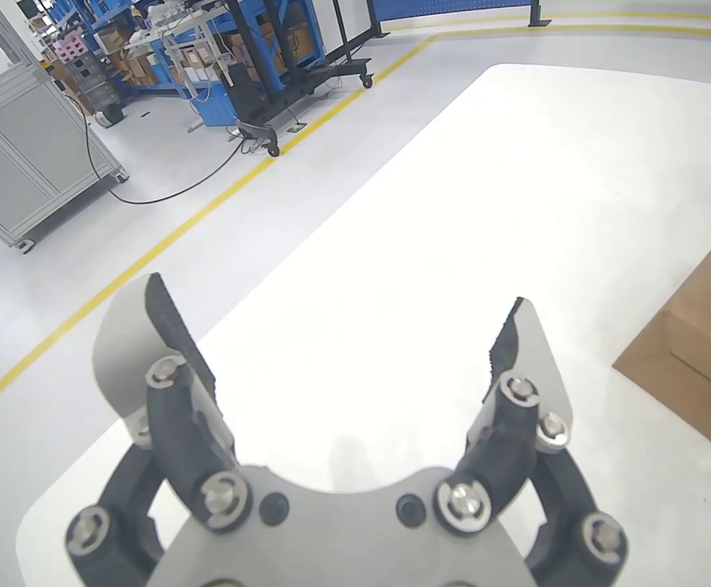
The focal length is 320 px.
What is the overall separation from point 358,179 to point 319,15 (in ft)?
6.68

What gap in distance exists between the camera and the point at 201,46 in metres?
2.17

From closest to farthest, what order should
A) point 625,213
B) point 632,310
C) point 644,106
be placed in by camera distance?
point 632,310, point 625,213, point 644,106

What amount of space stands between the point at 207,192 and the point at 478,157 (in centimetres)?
188.2

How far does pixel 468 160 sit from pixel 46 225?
3.20 m

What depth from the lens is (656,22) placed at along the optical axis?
185.9 cm

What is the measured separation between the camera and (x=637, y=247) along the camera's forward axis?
12.23 inches

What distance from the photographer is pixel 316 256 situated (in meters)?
0.40

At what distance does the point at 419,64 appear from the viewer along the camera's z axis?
7.883 feet

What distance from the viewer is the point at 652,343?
0.21m

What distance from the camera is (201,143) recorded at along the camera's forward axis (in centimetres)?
251.3

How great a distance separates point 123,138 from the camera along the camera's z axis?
325.8 cm

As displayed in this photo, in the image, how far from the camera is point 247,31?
1869 millimetres

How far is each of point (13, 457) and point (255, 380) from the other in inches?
58.49

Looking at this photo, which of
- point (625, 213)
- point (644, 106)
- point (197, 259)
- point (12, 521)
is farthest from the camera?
point (197, 259)

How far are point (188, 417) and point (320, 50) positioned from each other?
3340mm

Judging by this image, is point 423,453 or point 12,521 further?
point 12,521

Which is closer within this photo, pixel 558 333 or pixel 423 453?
pixel 423 453

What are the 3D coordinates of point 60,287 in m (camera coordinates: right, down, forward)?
(-1.666, -0.032, 1.692)

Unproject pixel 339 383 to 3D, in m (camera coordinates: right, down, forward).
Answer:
(-0.015, 0.080, 0.288)

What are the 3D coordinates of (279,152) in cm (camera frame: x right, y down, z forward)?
(-48.3, -89.0, 198.8)

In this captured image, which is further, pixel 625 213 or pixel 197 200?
pixel 197 200

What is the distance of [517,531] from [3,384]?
2.06m
